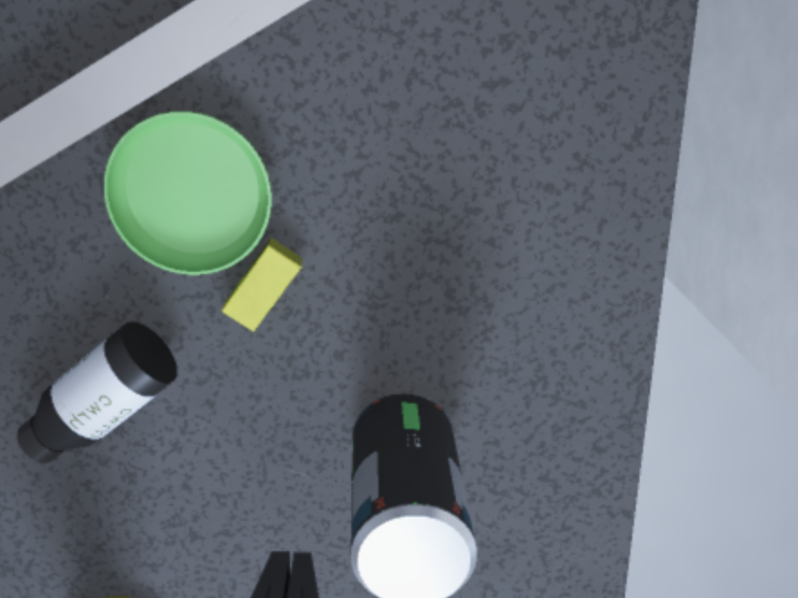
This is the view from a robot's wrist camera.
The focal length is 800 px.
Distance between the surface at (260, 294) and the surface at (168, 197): 8 centimetres
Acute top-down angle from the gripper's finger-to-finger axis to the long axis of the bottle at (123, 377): 41 deg
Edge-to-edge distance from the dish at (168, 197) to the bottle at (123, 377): 4 centimetres
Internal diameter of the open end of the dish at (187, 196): 9 centimetres
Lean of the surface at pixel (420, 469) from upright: 0 deg
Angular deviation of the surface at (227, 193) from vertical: 90 deg
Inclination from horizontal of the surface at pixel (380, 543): 0 deg
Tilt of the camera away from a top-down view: 23 deg
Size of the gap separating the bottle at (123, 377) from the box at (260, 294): 5 centimetres
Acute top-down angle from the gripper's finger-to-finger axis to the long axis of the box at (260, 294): 56 deg
